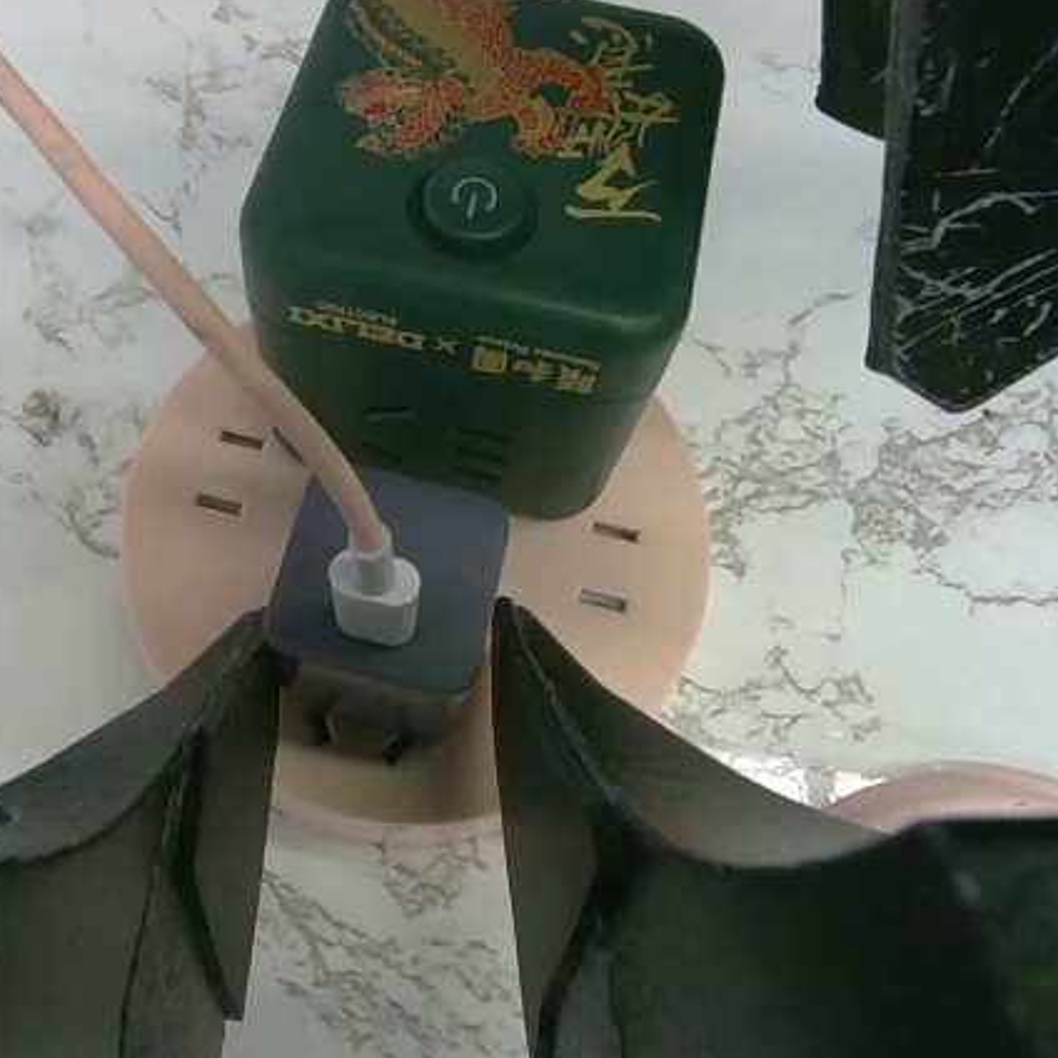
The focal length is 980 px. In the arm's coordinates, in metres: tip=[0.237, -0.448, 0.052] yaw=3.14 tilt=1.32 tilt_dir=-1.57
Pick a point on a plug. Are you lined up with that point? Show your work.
Plug: pixel (385, 694)
Where the gripper would land if it went straight down: (385, 632)
Error right in the image: about 0.001 m
Error up in the image: about -0.012 m
Image right, in the arm's axes = (cos(yaw), sin(yaw)) = (cos(3.14), sin(3.14)) = (-1.000, 0.002)
Image up, in the arm's axes = (-sin(yaw), cos(yaw)) = (-0.002, -1.000)
Move = error right * image right + error up * image up = 0.001 * (-1.000, 0.002) + (-0.012) * (-0.002, -1.000) = (-0.001, 0.012) m
New position = tip + move = (0.237, -0.448) + (-0.001, 0.012) = (0.236, -0.436) m
Length of the move = sqrt((-0.001)^2 + 0.012^2) = 0.012 m
Lined up (within 0.02 m)? 0.012 < 0.02, so yes
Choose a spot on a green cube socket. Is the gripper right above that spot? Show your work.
Green cube socket: pixel (472, 208)
Where the gripper would land if it went straight down: (385, 632)
Error right in the image: about 0.013 m
Error up in the image: about 0.035 m
Image right, in the arm's axes = (cos(yaw), sin(yaw)) = (cos(3.14), sin(3.14)) = (-1.000, 0.002)
Image up, in the arm's axes = (-sin(yaw), cos(yaw)) = (-0.002, -1.000)
Move = error right * image right + error up * image up = 0.013 * (-1.000, 0.002) + 0.035 * (-0.002, -1.000) = (-0.013, -0.035) m
New position = tip + move = (0.237, -0.448) + (-0.013, -0.035) = (0.224, -0.483) m
Length of the move = sqrt((-0.013)^2 + (-0.035)^2) = 0.037 m
Lined up (within 0.02 m)? 0.037 >= 0.02, so no
